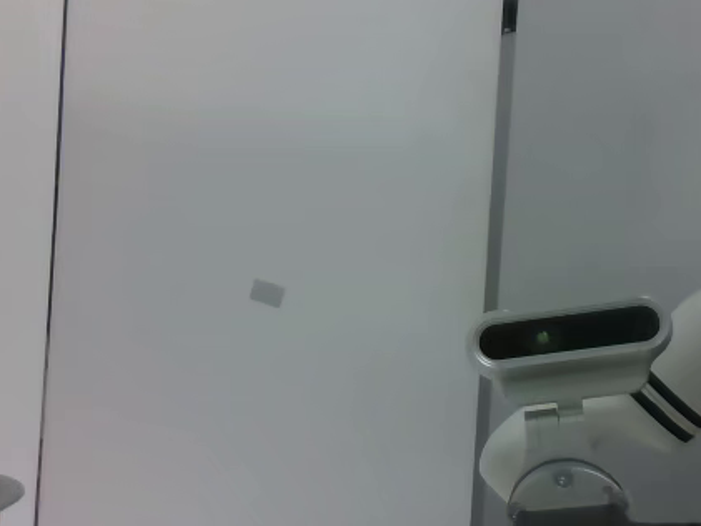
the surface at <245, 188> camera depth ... 924 millimeters
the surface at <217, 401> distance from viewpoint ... 928 millimeters
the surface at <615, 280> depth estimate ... 961 millimeters
